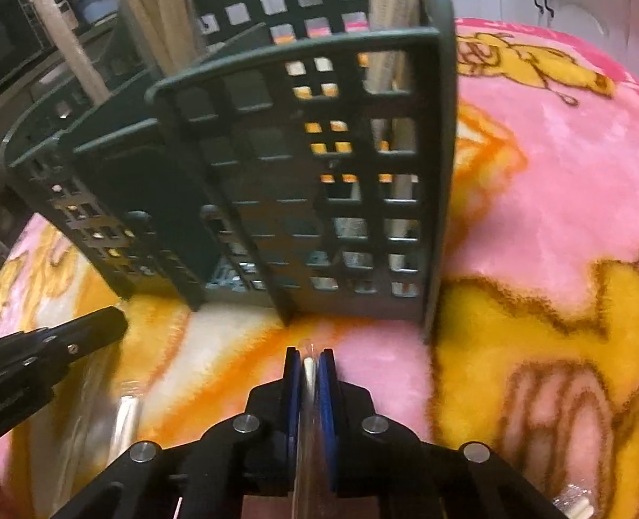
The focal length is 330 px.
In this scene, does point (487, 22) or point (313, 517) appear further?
point (487, 22)

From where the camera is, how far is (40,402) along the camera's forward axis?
0.090 meters

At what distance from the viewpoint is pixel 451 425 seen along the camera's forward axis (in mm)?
100

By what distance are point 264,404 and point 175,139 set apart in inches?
2.90

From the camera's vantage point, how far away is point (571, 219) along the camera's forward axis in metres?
0.134

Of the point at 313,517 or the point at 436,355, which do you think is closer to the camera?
the point at 313,517

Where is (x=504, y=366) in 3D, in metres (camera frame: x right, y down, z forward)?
(0.071, 0.040, 0.107)

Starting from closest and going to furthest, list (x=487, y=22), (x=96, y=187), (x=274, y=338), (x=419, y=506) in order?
(x=419, y=506)
(x=96, y=187)
(x=274, y=338)
(x=487, y=22)

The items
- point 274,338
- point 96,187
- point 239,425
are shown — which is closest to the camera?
point 239,425

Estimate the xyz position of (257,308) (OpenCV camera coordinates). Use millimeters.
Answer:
(-28, 22, 148)

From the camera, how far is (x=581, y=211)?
0.443 ft

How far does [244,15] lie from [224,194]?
8.1 cm

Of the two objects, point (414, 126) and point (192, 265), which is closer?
point (414, 126)

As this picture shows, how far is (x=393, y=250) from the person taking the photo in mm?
94

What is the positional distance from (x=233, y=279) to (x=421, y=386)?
89mm

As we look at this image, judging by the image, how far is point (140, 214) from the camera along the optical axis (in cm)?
10.8

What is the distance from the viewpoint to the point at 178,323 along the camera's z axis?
154 millimetres

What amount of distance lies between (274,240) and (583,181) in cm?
18.2

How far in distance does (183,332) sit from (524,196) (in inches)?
7.48

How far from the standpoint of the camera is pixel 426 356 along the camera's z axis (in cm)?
11.8

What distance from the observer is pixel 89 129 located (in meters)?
0.087

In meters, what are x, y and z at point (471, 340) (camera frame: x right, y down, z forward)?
(0.059, 0.031, 0.116)

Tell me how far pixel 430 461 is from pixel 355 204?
2.53 inches
